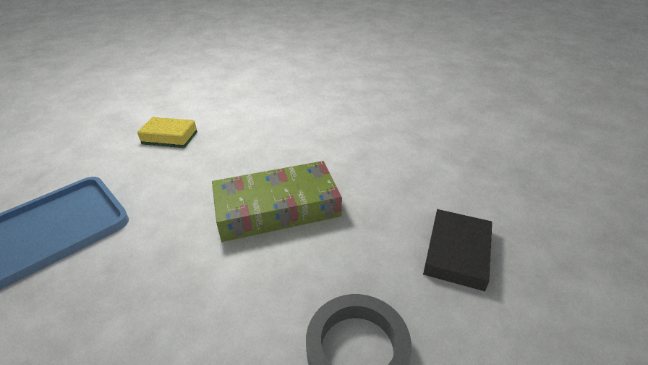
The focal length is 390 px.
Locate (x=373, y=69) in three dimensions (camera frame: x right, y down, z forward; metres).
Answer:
(0.124, -0.284, 0.981)

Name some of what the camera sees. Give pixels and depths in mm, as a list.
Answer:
- box (275, 200): 543 mm
- sponge (168, 132): 706 mm

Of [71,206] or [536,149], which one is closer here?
[71,206]

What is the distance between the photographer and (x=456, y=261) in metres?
0.48

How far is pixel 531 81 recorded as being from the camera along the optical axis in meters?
0.92

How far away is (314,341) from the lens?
1.299ft

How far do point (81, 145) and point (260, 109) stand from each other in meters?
0.34

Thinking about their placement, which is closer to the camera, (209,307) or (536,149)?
(209,307)

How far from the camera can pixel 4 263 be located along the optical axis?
506 millimetres

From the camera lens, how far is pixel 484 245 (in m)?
0.50

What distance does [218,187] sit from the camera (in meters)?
0.57

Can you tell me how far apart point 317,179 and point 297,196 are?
0.154 feet

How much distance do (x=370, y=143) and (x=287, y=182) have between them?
21.6 centimetres

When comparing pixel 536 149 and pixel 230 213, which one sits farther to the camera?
pixel 536 149

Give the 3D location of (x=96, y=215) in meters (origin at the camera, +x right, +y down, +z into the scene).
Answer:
(-0.334, 0.048, 0.574)

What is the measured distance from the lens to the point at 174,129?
71.2cm

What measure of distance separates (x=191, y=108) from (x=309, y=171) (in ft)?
1.25

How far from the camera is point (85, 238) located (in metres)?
0.53
